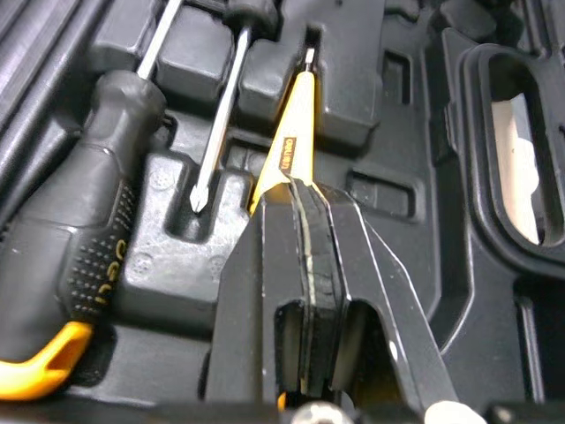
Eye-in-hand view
the small yellow screwdriver @ 295,123 z-depth ... 11.1 centimetres
point 166,183 camera depth ... 9.6 centimetres
point 79,115 depth estimate ... 10.1 centimetres
point 141,81 depth (from camera) ... 9.7 centimetres
distance from camera to point 35,140 ... 9.0 centimetres
Euclidean distance the small yellow screwdriver @ 295,123 to point 35,140 ... 7.2 centimetres
